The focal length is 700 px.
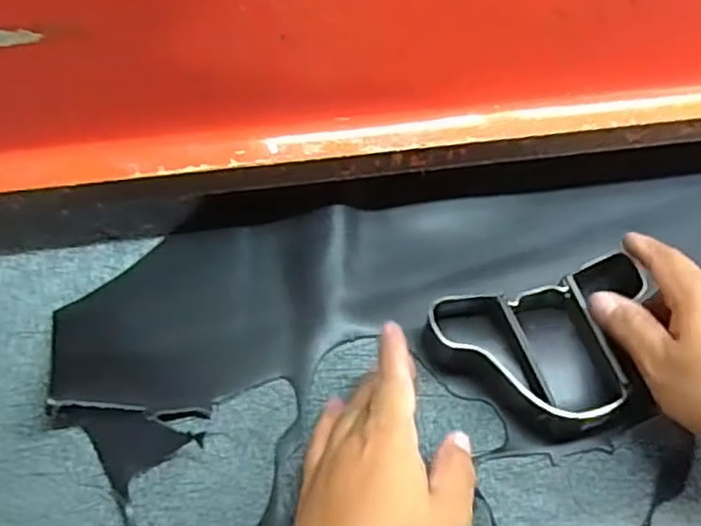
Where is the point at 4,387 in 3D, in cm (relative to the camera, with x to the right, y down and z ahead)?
(-20.7, 7.4, 41.5)

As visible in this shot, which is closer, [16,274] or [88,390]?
[88,390]

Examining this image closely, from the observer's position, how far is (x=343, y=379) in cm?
42.3

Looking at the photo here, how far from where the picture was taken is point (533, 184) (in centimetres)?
58.8

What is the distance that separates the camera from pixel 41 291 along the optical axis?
45.1 centimetres

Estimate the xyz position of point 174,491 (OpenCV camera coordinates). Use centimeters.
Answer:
(-9.7, 12.6, 38.5)

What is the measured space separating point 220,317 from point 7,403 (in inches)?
5.22

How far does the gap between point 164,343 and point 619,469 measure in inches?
10.97

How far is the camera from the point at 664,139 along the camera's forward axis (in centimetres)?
47.3

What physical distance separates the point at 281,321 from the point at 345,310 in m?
0.042

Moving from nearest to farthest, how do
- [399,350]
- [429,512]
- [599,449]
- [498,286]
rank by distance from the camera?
[429,512]
[399,350]
[599,449]
[498,286]

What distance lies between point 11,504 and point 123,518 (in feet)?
0.205

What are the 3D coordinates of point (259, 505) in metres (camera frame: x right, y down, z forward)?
(-0.050, 0.134, 0.385)

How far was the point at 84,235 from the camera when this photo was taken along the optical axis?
470 millimetres

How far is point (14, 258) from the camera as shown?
46.4 cm

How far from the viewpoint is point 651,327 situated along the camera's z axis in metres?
0.375

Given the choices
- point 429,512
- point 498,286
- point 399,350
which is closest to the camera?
point 429,512

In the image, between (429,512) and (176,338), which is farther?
(176,338)

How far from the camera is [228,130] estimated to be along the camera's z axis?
0.424m

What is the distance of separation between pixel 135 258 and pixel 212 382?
0.107 metres

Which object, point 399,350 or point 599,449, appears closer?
point 399,350

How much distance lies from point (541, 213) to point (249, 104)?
21.9 cm

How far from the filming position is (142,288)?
45.0cm
